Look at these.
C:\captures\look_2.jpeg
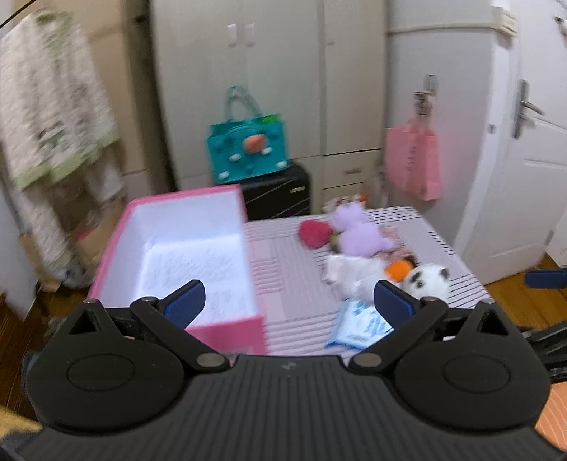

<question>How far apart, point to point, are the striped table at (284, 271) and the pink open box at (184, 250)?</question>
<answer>19.6 centimetres</answer>
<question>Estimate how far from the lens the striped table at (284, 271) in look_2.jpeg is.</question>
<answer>44.5 centimetres</answer>
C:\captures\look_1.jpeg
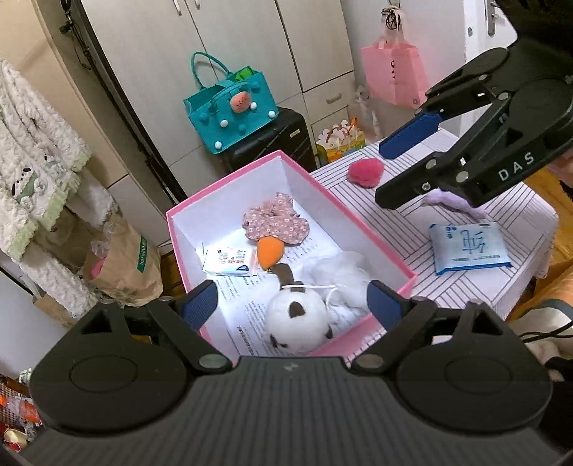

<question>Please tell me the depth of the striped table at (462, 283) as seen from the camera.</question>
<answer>30.5 centimetres</answer>
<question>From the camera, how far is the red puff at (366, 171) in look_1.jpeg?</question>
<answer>44.8 centimetres</answer>
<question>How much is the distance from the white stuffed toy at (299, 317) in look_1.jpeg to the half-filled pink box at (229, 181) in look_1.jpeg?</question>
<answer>23.2 centimetres</answer>
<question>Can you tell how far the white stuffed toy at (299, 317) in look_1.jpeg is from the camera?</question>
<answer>26.9 centimetres</answer>
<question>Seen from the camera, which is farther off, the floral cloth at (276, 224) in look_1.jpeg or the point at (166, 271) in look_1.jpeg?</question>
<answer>the point at (166, 271) in look_1.jpeg</answer>
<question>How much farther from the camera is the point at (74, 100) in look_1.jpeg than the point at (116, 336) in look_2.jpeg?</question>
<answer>64.1 centimetres</answer>
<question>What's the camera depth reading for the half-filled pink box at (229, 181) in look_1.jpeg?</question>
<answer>40.0 centimetres</answer>
